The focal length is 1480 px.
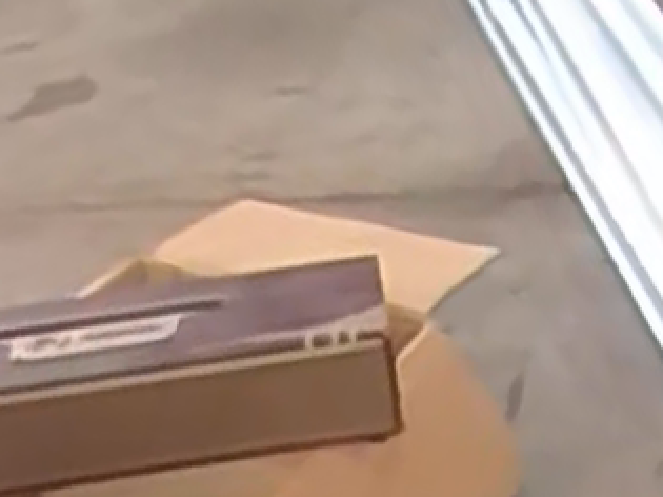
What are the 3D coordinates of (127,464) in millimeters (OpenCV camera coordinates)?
(-133, 143, 1001)

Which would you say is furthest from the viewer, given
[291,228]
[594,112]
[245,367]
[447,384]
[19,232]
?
[19,232]

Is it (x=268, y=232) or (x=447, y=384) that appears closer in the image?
(x=447, y=384)

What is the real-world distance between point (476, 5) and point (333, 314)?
1.08m

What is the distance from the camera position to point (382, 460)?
1013mm

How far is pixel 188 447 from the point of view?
1.00 m

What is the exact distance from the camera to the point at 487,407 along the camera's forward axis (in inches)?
43.01

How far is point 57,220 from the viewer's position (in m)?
1.68

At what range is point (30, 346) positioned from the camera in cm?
102.1

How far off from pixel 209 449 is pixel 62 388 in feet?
0.34

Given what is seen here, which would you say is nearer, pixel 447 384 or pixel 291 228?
pixel 447 384

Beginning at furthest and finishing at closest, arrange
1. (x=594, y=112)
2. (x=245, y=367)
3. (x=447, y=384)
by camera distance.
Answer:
1. (x=594, y=112)
2. (x=447, y=384)
3. (x=245, y=367)

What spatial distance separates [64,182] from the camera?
180.0cm

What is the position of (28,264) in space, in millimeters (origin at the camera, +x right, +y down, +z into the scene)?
(-317, 17, 1614)

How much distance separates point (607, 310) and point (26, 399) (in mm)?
547

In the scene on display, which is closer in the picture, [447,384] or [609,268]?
[447,384]

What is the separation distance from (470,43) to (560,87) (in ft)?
1.23

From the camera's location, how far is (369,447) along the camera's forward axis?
1.01m

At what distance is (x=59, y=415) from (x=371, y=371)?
20.5 centimetres

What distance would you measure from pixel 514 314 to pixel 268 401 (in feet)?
1.29

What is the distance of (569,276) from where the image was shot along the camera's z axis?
134.9 cm

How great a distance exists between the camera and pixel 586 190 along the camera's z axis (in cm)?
150.8

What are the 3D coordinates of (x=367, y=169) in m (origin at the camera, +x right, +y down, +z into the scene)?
(0.043, -0.092, 1.743)
